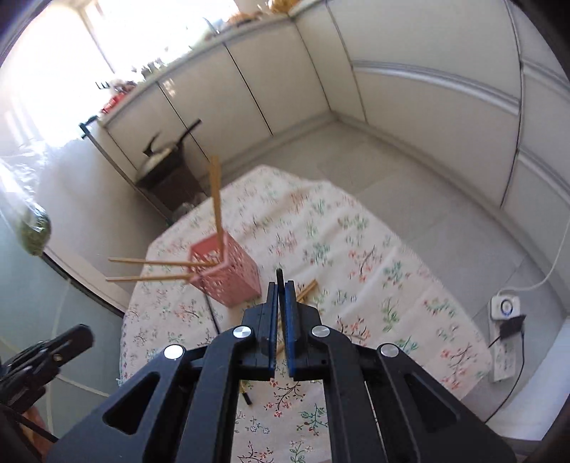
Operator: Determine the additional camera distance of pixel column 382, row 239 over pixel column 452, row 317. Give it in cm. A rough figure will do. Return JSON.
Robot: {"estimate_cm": 12}
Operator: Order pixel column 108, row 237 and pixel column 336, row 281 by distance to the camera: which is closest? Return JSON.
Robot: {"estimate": "pixel column 336, row 281"}
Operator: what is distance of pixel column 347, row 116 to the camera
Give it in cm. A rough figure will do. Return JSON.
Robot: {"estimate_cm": 108}
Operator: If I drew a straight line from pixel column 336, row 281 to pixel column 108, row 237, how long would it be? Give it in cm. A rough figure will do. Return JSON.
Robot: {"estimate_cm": 85}
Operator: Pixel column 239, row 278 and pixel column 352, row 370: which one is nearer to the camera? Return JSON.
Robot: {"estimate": "pixel column 352, row 370"}
